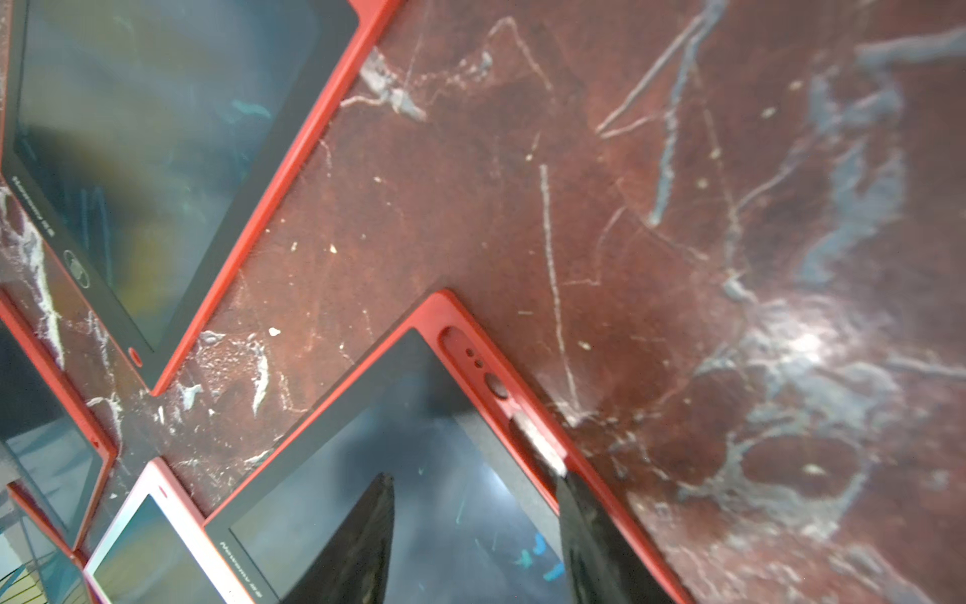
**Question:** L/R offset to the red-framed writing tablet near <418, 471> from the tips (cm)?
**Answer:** left: 2.0

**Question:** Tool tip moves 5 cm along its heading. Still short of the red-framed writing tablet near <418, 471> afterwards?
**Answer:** no

